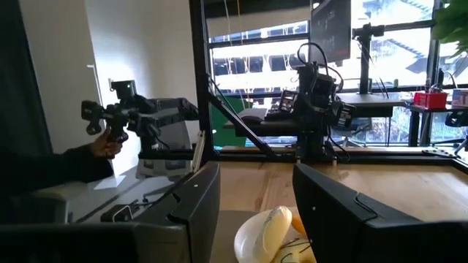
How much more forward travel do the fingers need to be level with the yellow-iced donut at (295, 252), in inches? around 5.8 inches
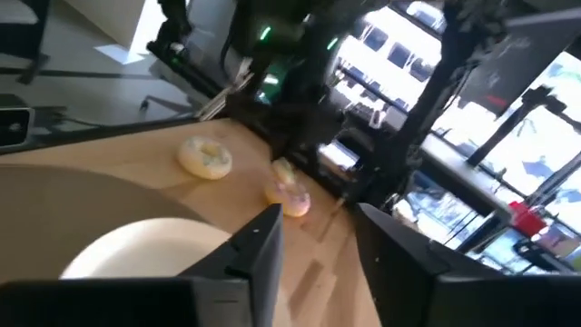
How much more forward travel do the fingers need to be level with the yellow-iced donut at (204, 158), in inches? around 12.1 inches
